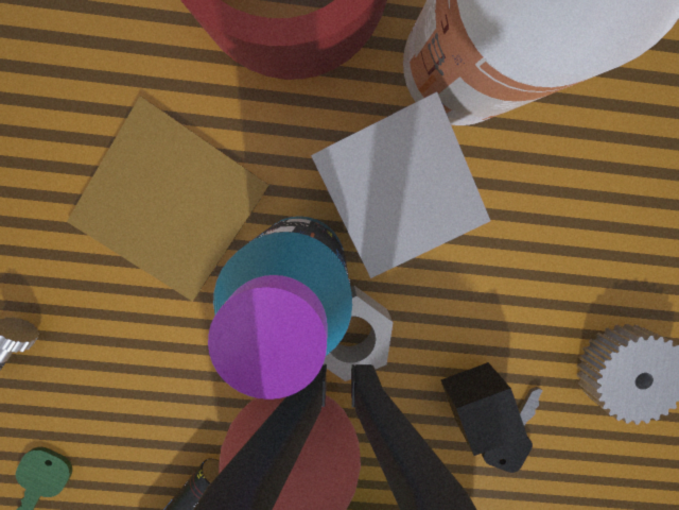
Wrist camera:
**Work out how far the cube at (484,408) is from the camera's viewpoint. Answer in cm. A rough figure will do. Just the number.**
19

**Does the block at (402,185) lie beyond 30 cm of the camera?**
nope

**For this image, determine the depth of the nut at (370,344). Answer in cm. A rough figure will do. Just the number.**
20

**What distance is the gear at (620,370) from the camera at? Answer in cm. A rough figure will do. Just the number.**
20

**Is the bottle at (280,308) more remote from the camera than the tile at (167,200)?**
nope

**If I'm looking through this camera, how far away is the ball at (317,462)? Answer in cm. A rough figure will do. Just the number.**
16

